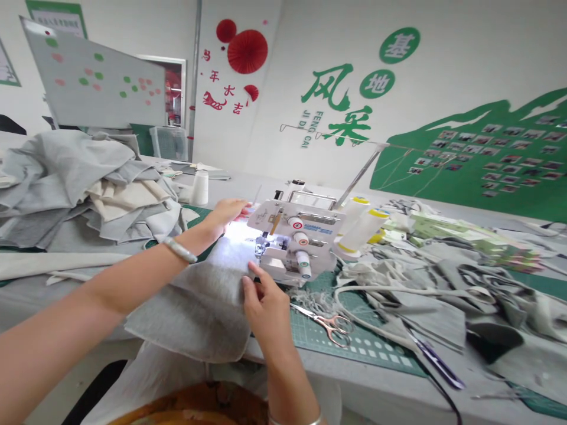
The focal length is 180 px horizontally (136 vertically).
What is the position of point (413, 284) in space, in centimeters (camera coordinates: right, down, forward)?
(29.3, 22.3, 52.2)

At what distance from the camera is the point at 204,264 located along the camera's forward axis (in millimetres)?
300

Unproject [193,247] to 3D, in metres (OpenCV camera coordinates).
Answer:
(-0.144, 0.075, 0.273)

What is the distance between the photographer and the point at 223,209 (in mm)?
310

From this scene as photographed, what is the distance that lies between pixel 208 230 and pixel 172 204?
308 millimetres

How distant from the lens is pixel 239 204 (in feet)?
1.125

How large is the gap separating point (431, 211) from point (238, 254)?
128.5 centimetres

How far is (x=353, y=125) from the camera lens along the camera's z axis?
2916 millimetres

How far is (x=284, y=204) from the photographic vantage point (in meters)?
0.342

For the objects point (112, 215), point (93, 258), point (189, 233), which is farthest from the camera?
point (112, 215)

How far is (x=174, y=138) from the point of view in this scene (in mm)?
2430

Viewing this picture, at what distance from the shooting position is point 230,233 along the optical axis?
0.397 metres

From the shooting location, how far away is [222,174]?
3.712 ft

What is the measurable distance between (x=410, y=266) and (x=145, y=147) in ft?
9.854

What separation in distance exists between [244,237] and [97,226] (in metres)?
0.354

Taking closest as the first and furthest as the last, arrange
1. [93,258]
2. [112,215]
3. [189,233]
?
[189,233]
[93,258]
[112,215]

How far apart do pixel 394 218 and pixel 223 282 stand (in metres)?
0.939

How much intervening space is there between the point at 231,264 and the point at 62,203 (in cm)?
38.4

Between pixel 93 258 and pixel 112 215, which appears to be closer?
pixel 93 258

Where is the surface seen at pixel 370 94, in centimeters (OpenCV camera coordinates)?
(103.7, -192.9, 260.2)

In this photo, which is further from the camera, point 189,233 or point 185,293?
point 185,293

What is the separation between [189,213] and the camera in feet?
1.840
